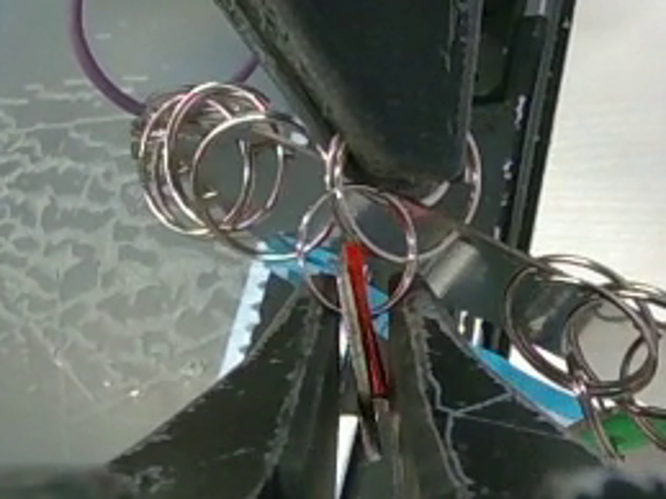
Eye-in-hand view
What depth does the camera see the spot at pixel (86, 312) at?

about 54.1 cm

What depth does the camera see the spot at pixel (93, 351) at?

about 52.5 cm

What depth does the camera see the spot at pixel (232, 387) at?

about 10.1 cm

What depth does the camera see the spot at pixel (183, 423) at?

about 9.3 cm

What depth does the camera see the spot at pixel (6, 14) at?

about 71.4 cm

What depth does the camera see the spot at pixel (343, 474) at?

about 42.8 cm

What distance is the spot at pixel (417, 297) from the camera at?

about 13.2 cm

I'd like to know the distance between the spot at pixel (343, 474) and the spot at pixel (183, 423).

about 34.5 cm

